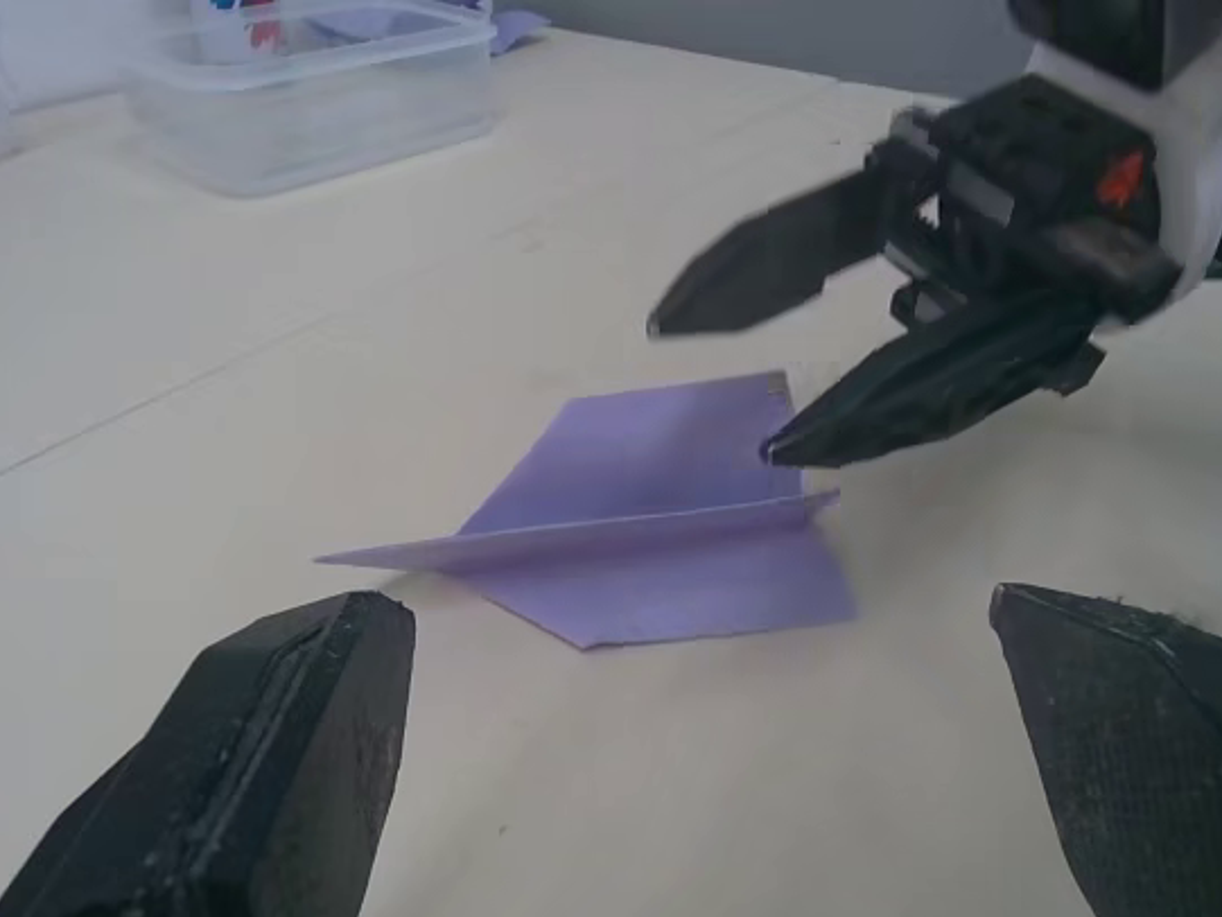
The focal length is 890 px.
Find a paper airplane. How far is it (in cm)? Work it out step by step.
Pixel: (658, 534)
Edge pixels: (319, 558), (837, 494)
Apparent size = sqrt((837 - 319)^2 + (558 - 494)^2) = 522 px
Actual size ≈ 14.7 cm
Depth = focal length * actual size / apparent size = 890 * 14.7 / 522 = 25.1 cm
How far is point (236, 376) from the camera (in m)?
0.337
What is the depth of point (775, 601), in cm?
23.3
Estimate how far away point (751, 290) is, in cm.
21.6
